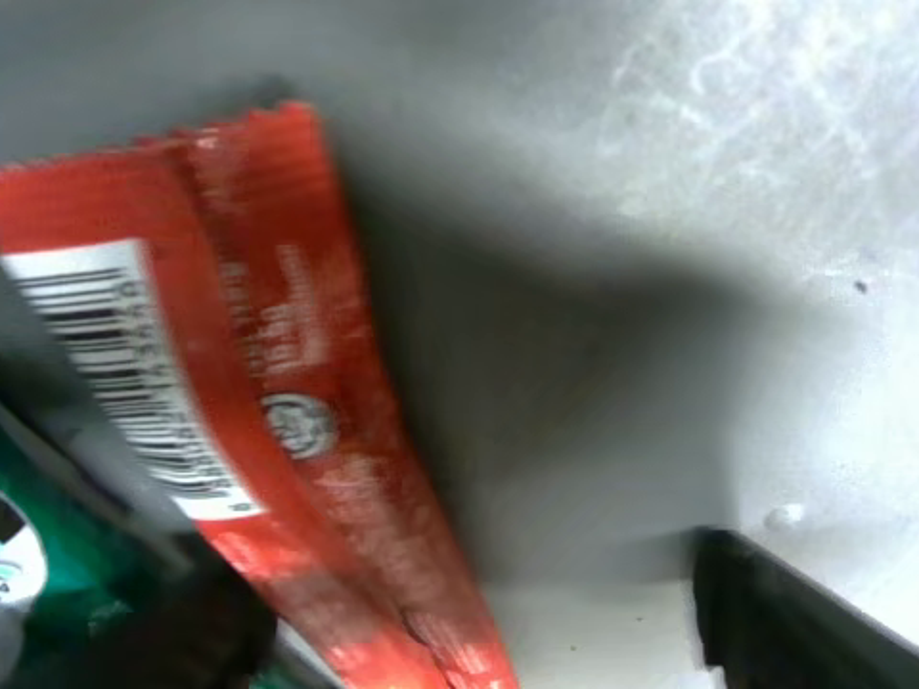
In which direction and by how much should the end effector translate sideways to align with the small red-and-white packet at <92, 217> (millimeters)? Format: JSON Count left as positive. -> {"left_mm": 35}
Find the gripper-frame vertical offset from the pointing axis to the small red-and-white packet at <92, 217>. Answer in millimeters. Format: JSON Use signs: + is up. -> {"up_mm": 58}
What's the depth to the small red-and-white packet at <92, 217> (millimeters)? Format: JSON -> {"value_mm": 55}
